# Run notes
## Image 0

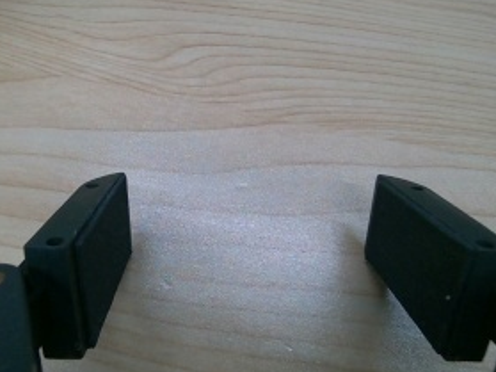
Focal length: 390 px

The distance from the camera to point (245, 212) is 0.11 m.
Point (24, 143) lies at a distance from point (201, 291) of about 0.07 m.
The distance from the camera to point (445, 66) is 0.14 m.
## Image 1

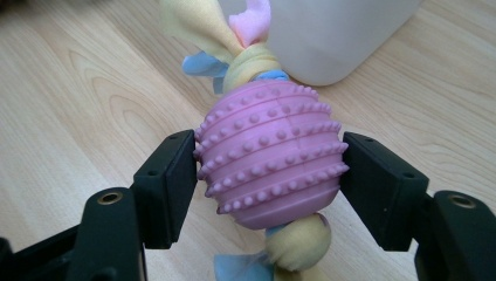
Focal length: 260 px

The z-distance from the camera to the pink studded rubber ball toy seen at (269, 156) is 0.08 m.
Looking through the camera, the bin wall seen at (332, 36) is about 0.16 m away.
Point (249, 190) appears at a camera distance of 0.08 m.
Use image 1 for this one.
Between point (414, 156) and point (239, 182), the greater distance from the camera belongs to point (414, 156).
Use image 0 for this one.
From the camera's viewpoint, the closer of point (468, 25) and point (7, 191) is point (7, 191).
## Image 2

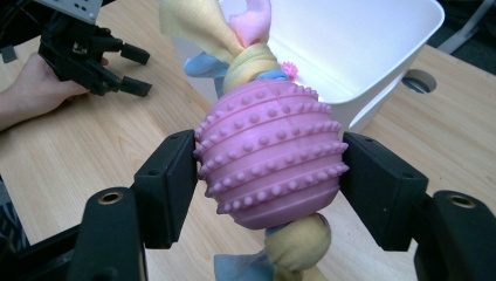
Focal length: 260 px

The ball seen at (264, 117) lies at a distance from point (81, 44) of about 0.34 m.
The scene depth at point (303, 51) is 0.39 m.
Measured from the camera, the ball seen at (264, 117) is 0.08 m away.
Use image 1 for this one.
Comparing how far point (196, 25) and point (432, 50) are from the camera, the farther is point (432, 50).
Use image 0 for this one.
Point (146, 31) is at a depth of 0.14 m.
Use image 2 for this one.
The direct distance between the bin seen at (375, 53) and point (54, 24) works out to 0.38 m.
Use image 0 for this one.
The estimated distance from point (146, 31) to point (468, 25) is 0.12 m.
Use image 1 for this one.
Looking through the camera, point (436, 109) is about 0.21 m away.
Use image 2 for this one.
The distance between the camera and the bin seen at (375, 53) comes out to 0.30 m.
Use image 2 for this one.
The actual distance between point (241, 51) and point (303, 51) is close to 0.31 m.
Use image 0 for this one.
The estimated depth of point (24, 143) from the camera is 0.12 m.
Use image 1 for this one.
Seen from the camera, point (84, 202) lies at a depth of 0.19 m.
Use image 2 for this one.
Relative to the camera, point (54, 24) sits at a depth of 0.29 m.
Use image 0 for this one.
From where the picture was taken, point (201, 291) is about 0.10 m away.
